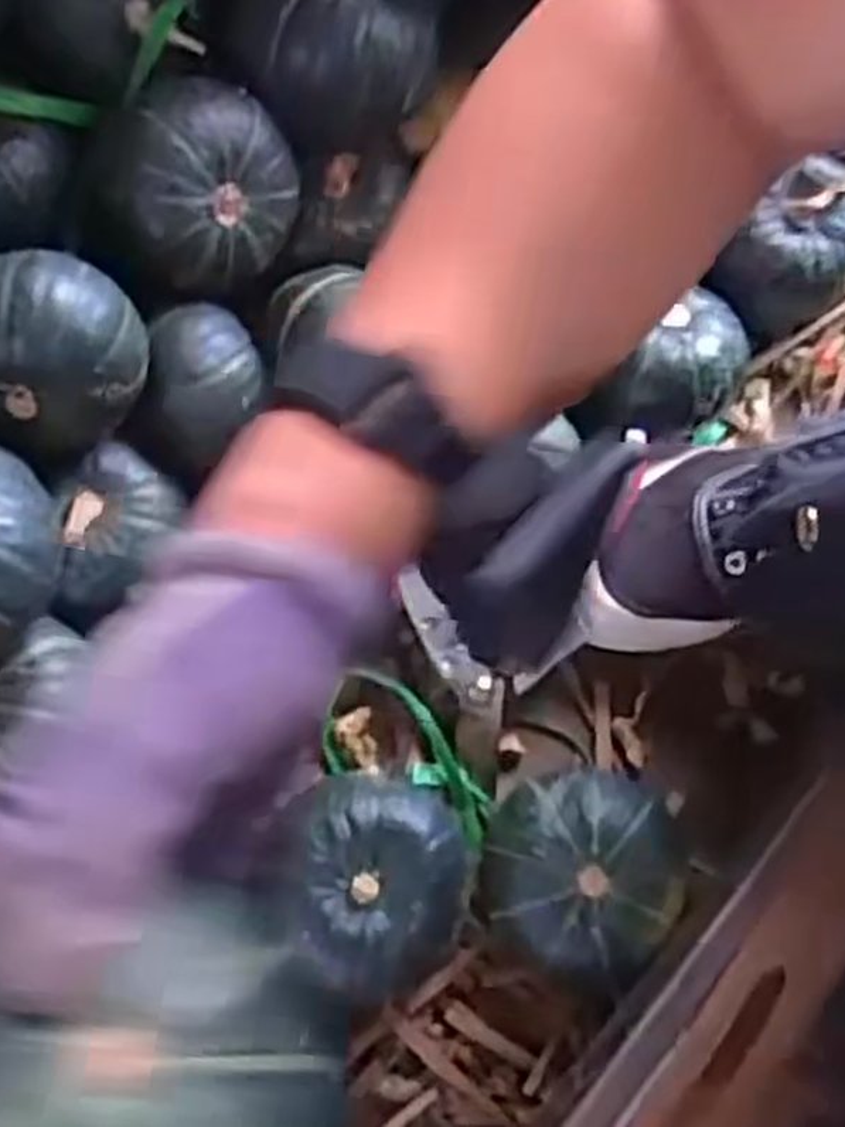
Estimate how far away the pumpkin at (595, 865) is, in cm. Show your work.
Edge pixels: (587, 766), (588, 989)
Actual size ≈ 10.2 cm
Size in pixels = √((588 - 587)² + (989 - 766)²) = 223 px
Focal length ≈ 1120 px
Distance = focal length × actual size / size in pixels = 1120 × 10.2 / 223 = 51.2 cm
